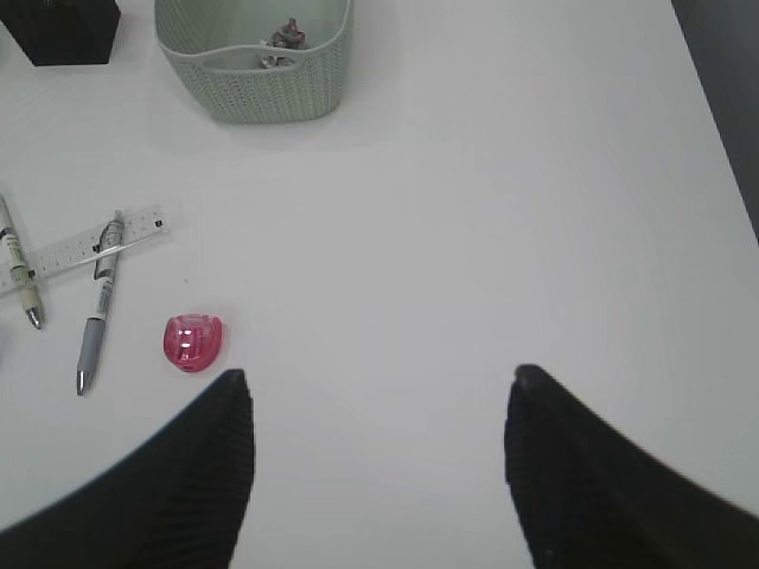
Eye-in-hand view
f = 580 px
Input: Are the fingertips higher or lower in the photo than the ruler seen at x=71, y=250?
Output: Lower
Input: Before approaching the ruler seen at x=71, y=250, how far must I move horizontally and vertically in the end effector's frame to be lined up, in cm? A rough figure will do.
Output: Left: 23 cm, then down: 11 cm
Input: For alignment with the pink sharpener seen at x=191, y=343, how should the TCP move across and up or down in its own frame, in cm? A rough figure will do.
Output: Left: 13 cm, then down: 15 cm
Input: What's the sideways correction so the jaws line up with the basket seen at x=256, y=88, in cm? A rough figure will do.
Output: Left: 9 cm
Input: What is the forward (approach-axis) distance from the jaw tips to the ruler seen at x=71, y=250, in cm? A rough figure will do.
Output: Around 33 cm
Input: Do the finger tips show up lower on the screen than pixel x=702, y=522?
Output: No
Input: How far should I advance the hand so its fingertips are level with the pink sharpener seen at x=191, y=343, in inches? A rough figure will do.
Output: Around 10 in
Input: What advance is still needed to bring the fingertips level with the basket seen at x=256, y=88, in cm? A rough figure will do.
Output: Around 38 cm
